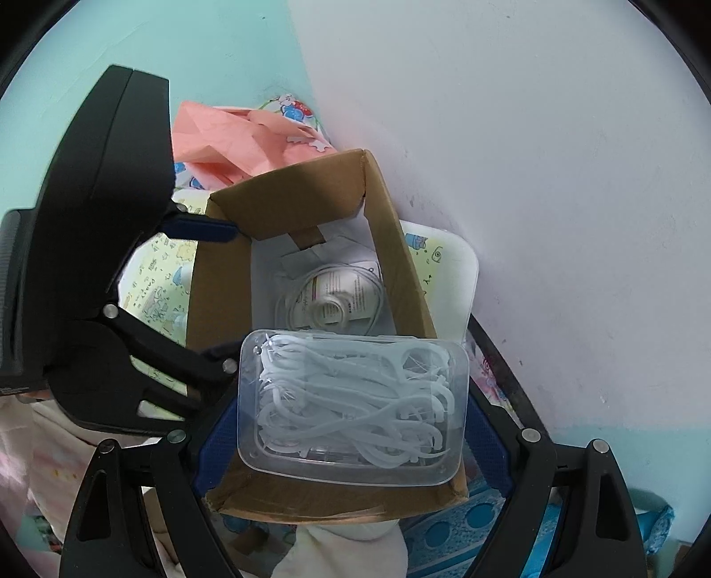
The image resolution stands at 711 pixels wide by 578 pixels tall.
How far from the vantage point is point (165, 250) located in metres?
0.355

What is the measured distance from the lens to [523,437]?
2.62 inches

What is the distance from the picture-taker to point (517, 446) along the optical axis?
0.214 ft

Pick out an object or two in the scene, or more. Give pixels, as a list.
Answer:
- clear plastic case (353, 403)

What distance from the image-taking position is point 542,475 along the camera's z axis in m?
0.050

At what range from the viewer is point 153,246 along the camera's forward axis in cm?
35.6
